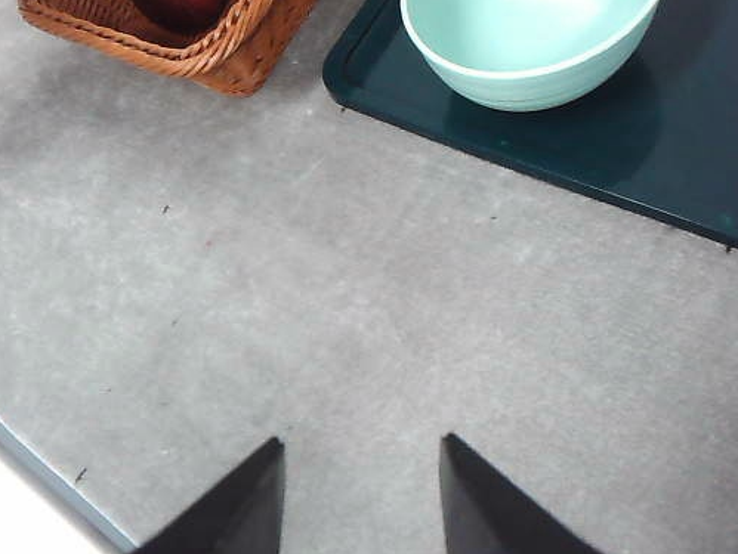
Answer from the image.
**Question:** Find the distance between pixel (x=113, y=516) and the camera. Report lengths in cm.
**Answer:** 32.8

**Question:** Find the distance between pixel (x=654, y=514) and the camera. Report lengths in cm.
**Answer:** 25.7

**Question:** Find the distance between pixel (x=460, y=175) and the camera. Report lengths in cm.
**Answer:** 34.9

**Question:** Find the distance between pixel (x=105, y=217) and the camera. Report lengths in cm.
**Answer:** 41.6

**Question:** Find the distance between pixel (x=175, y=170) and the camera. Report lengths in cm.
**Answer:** 41.4

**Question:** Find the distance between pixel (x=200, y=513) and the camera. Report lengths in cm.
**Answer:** 9.1

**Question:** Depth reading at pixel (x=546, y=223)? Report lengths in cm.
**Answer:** 32.3

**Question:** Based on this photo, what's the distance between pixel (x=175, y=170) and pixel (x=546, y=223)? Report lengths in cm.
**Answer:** 22.8

